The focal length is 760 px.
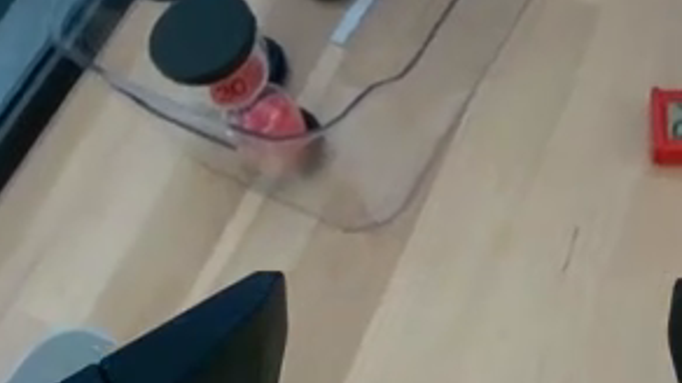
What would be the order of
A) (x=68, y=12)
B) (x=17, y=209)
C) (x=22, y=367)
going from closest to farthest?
1. (x=22, y=367)
2. (x=17, y=209)
3. (x=68, y=12)

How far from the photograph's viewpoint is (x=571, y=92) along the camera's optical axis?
378mm

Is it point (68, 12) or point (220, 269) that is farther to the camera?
point (68, 12)

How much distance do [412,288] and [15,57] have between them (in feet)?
5.552

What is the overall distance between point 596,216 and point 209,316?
0.287 meters

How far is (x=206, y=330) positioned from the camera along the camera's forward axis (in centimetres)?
8.6

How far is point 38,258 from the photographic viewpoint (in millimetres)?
423

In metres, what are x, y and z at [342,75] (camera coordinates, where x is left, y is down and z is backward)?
(-0.002, -0.065, -0.423)

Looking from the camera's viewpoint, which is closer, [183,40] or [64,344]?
[64,344]

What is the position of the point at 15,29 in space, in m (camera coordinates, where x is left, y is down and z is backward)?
(0.770, -0.387, -1.854)

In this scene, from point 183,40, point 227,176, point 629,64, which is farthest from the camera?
point 227,176

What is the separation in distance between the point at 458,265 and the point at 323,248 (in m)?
0.068

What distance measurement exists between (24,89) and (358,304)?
25.1 cm

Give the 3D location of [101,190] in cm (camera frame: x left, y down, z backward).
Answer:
(13.2, -0.1, -43.2)

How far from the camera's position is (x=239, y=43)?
315 mm

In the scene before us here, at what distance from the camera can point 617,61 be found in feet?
1.242

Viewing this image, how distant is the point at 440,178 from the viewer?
1.235 ft

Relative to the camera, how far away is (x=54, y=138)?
46.0cm

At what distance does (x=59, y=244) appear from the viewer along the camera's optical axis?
0.423 meters

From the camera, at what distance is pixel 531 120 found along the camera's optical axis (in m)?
0.377

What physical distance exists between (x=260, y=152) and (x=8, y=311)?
6.11 inches

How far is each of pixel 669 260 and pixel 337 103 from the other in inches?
7.46

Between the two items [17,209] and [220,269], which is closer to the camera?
[220,269]
